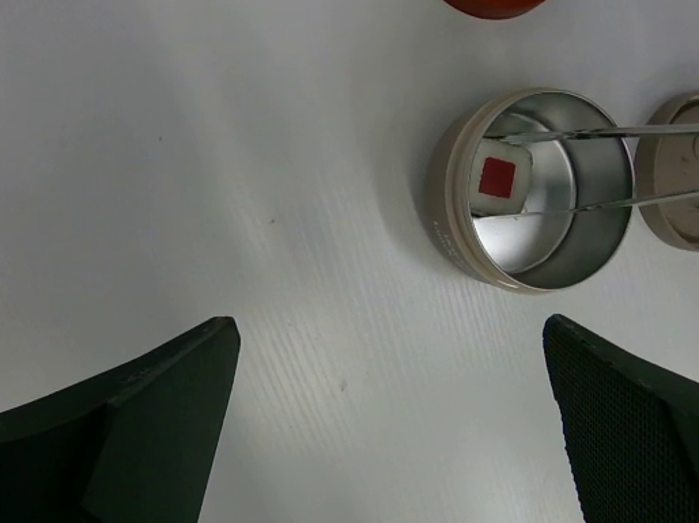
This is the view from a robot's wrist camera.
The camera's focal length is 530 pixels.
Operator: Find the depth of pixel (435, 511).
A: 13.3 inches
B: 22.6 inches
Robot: A: 13.3 inches
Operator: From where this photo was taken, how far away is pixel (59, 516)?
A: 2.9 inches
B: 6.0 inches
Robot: A: 2.9 inches
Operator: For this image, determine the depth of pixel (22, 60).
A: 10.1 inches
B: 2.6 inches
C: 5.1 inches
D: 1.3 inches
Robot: A: 10.1 inches
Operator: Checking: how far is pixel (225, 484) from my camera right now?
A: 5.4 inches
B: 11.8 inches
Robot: B: 11.8 inches
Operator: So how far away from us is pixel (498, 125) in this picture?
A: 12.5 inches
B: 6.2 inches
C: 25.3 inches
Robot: A: 12.5 inches
